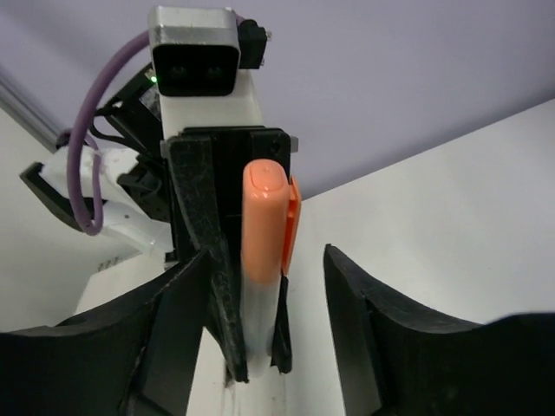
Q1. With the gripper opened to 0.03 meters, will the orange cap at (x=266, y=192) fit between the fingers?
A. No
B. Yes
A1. B

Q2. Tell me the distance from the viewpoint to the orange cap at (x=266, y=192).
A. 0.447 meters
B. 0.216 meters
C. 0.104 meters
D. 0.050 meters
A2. C

